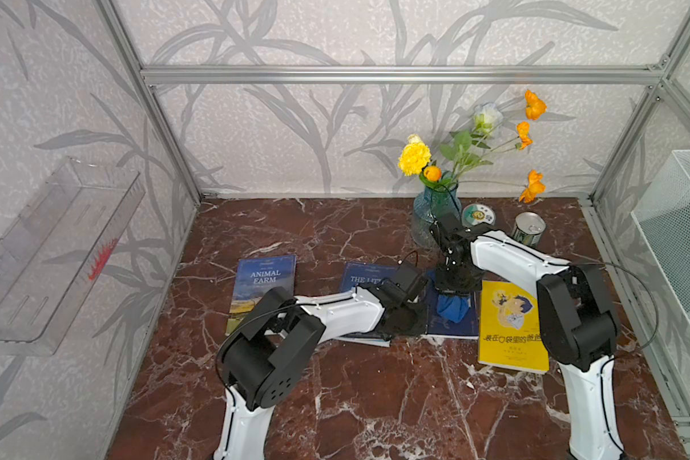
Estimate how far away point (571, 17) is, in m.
0.89
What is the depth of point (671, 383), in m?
0.94
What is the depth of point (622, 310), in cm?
100.3
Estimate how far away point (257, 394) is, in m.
0.51
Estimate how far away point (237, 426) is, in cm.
56.8
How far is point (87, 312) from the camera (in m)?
0.83
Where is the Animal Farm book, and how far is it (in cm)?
(260, 274), 104.9 cm
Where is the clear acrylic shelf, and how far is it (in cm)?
(27, 290), 68.6 cm
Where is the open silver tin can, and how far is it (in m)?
(529, 224), 1.094 m
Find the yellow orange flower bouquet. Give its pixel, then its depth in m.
(463, 149), 0.946 m
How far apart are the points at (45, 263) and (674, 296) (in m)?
1.14
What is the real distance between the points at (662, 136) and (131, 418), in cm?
133.3
